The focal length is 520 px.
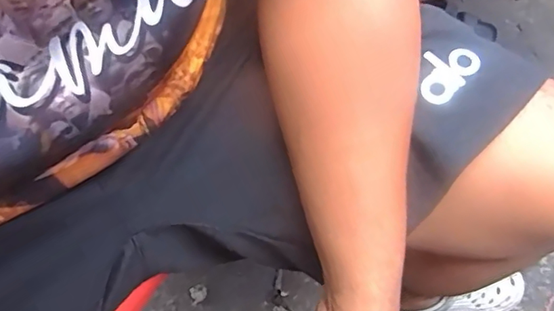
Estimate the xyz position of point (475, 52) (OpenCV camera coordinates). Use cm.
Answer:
(14.2, -7.4, 36.8)

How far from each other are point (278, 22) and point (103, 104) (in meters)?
0.11

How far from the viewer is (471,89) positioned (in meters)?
0.36

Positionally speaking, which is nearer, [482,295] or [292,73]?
[292,73]

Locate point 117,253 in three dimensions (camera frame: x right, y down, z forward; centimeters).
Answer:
(-10.7, 6.6, 35.2)

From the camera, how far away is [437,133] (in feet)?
1.14

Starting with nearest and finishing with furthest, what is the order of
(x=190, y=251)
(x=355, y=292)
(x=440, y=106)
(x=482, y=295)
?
(x=355, y=292) < (x=440, y=106) < (x=190, y=251) < (x=482, y=295)

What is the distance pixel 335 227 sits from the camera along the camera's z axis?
31.3 centimetres

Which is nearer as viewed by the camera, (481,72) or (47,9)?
(47,9)

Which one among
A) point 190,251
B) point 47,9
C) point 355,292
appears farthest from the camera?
point 190,251

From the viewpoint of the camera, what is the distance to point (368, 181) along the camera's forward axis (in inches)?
11.84

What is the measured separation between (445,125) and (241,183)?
5.77 inches

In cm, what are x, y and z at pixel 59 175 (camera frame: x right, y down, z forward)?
(-12.9, 1.2, 31.1)

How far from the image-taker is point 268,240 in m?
0.38

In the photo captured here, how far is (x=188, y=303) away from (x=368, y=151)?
0.60m

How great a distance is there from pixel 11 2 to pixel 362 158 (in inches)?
7.50

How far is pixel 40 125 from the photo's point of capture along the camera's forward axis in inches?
9.67

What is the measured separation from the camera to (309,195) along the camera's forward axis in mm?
325

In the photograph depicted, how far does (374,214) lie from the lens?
0.993 feet

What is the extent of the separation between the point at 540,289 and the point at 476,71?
62.8 cm

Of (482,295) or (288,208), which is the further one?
(482,295)

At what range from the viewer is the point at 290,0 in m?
0.30

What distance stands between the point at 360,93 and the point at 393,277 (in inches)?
4.39
